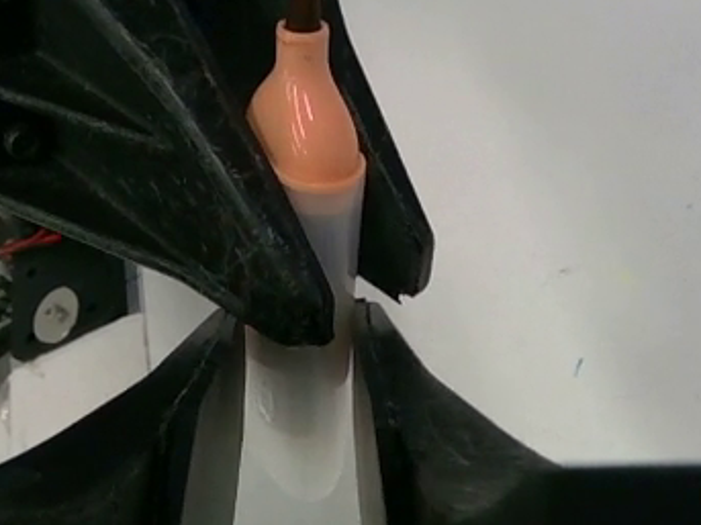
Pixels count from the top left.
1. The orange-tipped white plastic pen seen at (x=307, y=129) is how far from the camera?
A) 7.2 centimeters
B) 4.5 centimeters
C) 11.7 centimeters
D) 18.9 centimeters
C
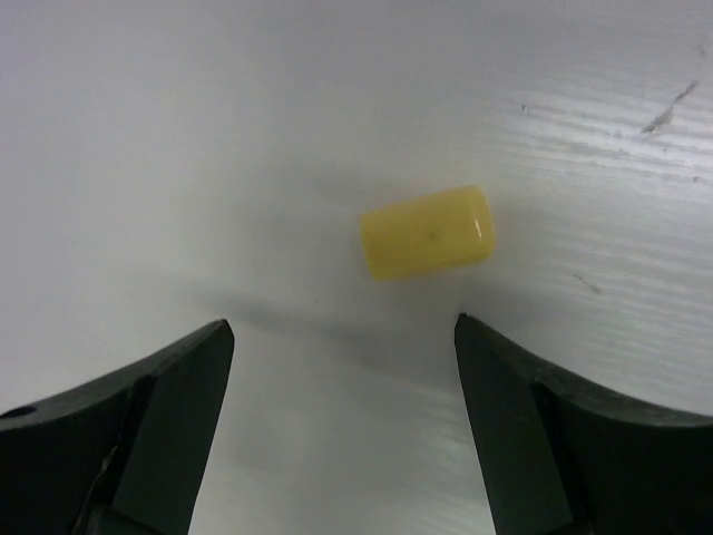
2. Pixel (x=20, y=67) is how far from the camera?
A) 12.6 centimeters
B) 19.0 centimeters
B
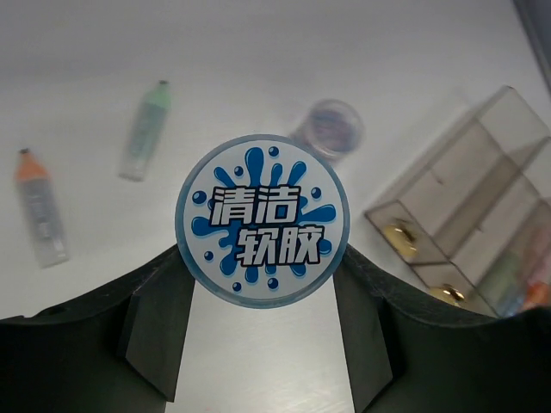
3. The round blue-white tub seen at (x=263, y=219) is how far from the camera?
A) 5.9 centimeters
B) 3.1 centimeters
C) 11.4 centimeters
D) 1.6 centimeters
C
